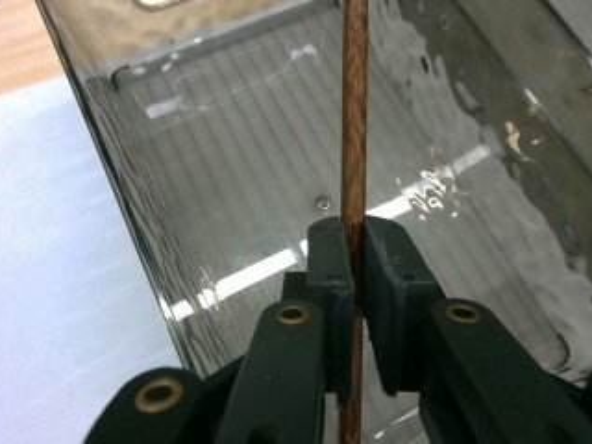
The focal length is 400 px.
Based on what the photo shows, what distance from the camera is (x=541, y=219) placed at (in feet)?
0.556

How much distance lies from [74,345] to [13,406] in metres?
0.034

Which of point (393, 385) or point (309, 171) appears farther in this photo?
point (309, 171)

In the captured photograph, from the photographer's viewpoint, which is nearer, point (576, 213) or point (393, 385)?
point (393, 385)

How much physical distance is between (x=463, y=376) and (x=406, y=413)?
0.145 metres

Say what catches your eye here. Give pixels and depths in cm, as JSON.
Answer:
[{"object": "chopstick", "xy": [354, 121], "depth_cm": 8.4}]

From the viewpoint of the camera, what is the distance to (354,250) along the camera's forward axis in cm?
8.9

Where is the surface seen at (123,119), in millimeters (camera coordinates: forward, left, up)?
(219, 92, 55)

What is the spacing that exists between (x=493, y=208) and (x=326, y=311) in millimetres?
159

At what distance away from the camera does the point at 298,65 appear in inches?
9.54

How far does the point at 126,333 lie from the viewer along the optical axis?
19.5 cm

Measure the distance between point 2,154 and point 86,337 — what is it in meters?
0.113

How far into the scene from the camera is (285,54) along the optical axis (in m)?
0.245

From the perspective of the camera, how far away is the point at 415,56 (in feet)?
0.672

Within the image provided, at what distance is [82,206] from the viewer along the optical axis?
215 millimetres

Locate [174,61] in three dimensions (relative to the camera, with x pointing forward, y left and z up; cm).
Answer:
(24.3, 7.2, 9.5)

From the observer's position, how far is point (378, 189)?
8.52 inches

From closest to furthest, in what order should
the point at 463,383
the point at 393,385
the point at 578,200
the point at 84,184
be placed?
the point at 463,383 → the point at 393,385 → the point at 578,200 → the point at 84,184
